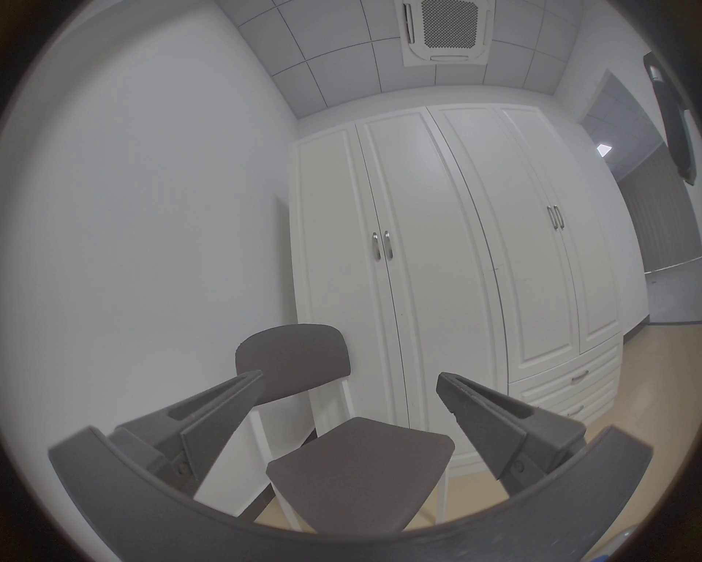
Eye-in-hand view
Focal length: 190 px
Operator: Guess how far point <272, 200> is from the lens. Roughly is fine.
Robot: 1.09m
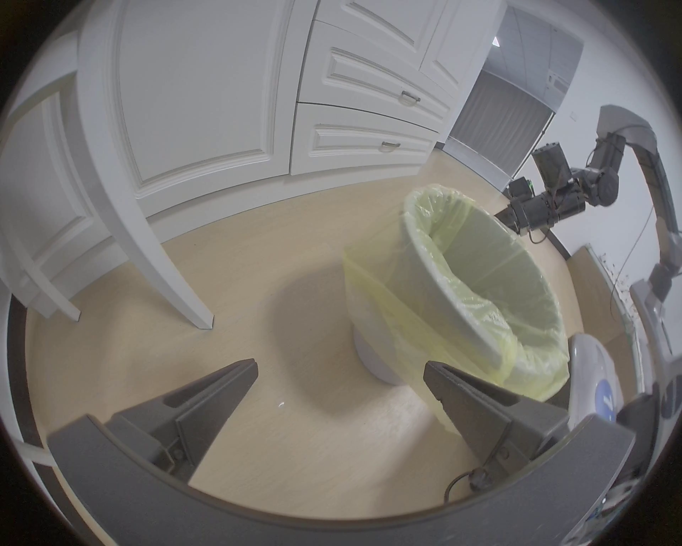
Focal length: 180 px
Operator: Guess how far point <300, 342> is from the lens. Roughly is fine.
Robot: 0.29m
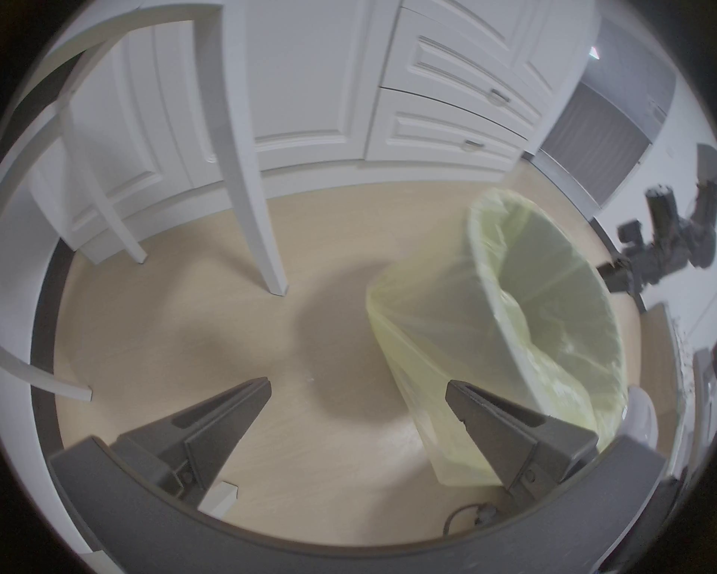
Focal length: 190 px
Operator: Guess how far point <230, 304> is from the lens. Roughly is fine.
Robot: 0.29m
